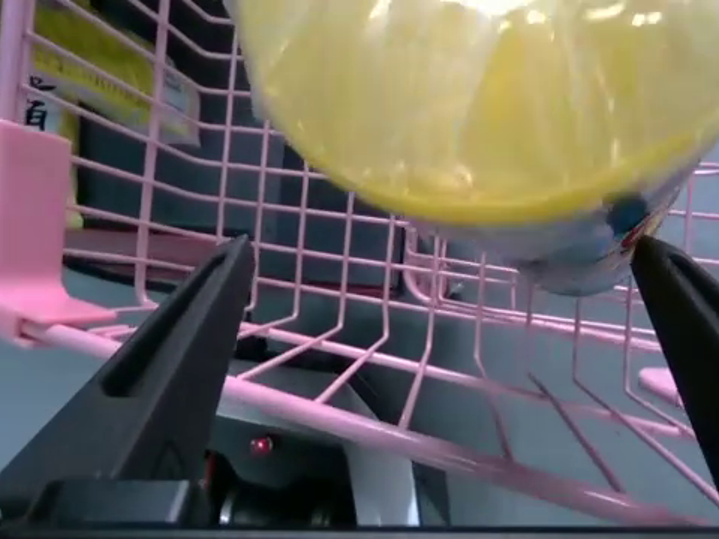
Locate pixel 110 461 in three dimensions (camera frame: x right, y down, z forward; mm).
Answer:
(-32, 25, 67)

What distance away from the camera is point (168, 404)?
8.1 cm

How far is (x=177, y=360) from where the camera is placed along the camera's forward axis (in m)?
0.09

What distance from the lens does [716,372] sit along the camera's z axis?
0.08 m

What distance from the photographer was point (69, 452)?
2.72 inches

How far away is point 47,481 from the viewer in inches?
2.57

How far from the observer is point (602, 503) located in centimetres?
11.4

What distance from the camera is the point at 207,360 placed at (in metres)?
0.10

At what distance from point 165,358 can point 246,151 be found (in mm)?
331

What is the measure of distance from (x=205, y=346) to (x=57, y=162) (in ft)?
0.50

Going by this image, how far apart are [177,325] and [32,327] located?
0.391ft

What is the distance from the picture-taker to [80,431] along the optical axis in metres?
0.07

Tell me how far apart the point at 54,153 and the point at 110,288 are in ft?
0.92

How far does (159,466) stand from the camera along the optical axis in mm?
77

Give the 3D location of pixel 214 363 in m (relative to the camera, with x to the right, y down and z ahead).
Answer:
(-0.029, 0.019, 0.101)

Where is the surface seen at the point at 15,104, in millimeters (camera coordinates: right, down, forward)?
(-125, -61, 190)
